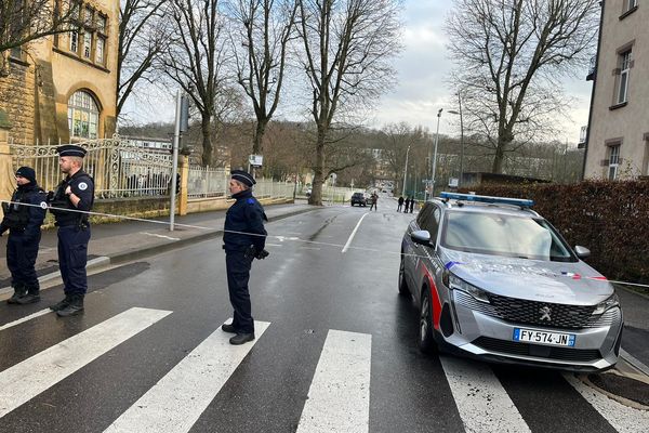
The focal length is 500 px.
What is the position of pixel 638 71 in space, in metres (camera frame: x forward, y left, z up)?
(17.00, -10.76, 4.95)

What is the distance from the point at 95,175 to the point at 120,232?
9.94 ft

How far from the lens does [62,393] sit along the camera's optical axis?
3.86 meters

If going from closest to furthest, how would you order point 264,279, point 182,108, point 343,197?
point 264,279 → point 182,108 → point 343,197

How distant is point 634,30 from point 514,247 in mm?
16154

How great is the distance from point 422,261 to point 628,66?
54.0ft

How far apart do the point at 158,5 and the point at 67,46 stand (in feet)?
35.9

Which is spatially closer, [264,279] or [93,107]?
[264,279]

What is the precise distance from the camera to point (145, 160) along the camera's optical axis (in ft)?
56.5

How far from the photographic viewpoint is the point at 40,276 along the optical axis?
7.43 meters

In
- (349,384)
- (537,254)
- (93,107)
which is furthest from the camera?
(93,107)

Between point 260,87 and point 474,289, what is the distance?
110ft

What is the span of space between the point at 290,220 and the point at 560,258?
1816 cm

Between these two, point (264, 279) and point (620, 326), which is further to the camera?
point (264, 279)

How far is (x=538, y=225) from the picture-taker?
6.29 m

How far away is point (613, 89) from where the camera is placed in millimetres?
18672

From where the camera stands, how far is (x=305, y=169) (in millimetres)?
79000

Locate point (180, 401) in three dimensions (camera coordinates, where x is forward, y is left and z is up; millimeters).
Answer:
(3830, 1115, -1423)

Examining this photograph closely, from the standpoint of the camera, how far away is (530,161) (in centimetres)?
5944

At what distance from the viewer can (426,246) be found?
241 inches

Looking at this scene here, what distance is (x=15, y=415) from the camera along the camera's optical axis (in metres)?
3.47

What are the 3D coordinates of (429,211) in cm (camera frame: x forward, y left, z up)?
(740, -157, 7)
